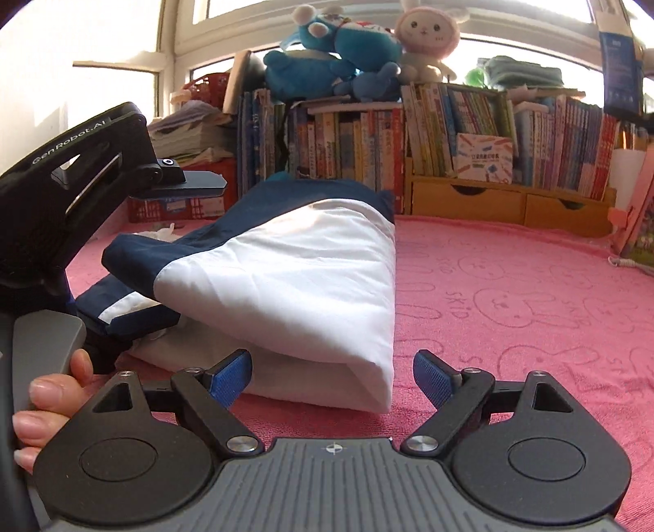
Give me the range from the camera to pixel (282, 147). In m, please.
0.600 m

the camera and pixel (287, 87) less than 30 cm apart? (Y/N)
N

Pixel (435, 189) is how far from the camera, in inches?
22.0 in

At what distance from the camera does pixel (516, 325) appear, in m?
0.222 m

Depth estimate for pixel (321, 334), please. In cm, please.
12.0 cm

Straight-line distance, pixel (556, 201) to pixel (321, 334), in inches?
24.3 in

